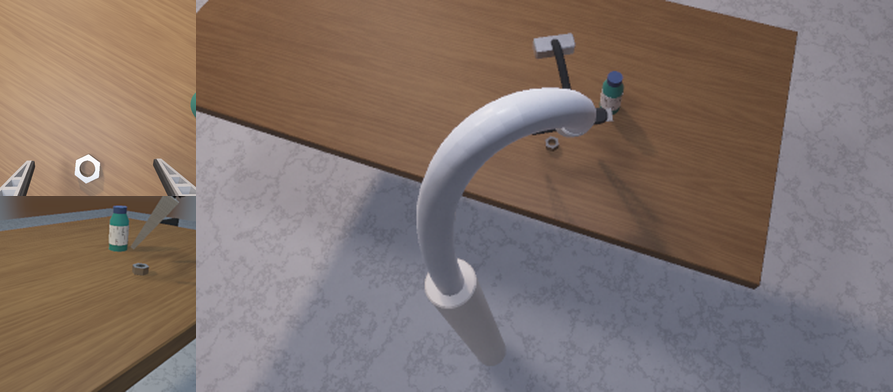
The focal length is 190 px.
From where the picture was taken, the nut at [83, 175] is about 205 millimetres away.
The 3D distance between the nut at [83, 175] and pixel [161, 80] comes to 143 millimetres.
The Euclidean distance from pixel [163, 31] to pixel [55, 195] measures 235 millimetres.
